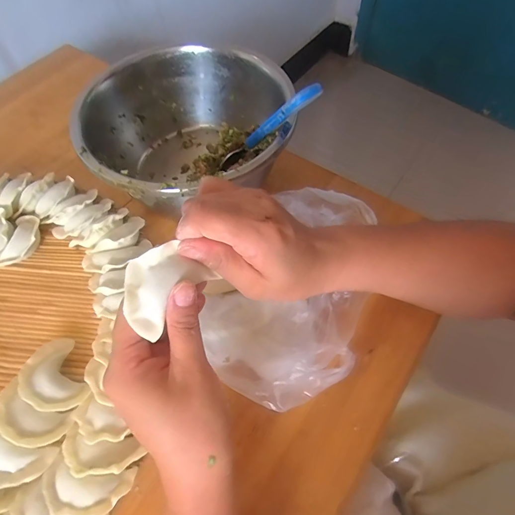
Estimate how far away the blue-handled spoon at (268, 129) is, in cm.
32.5
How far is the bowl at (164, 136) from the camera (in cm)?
37.1
